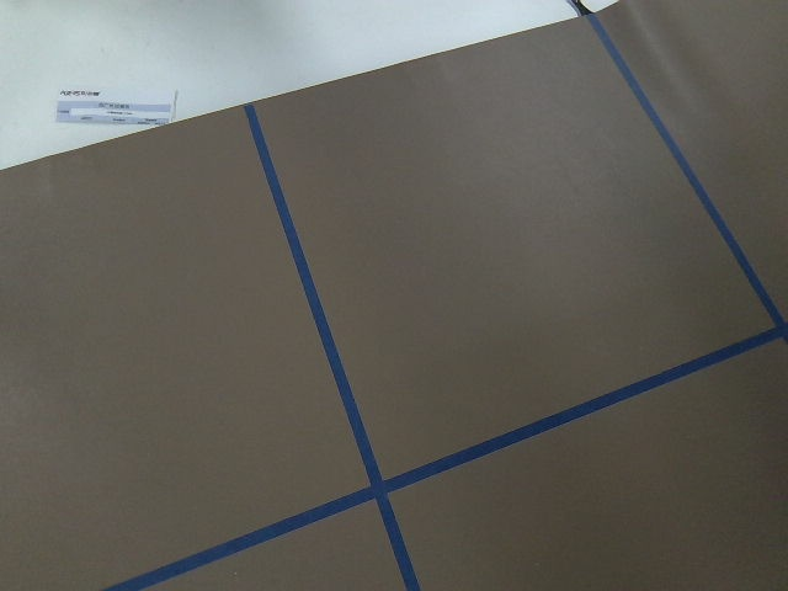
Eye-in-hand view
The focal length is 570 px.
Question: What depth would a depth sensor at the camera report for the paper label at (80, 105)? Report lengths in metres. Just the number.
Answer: 0.694

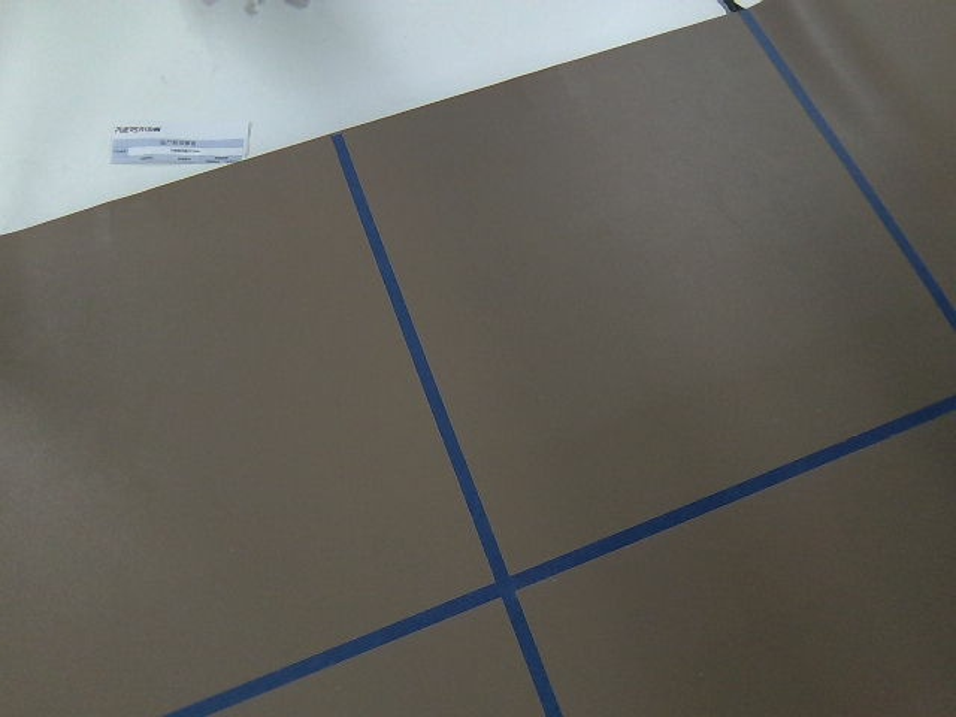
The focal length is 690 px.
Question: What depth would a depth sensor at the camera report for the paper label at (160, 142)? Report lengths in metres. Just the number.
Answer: 0.718

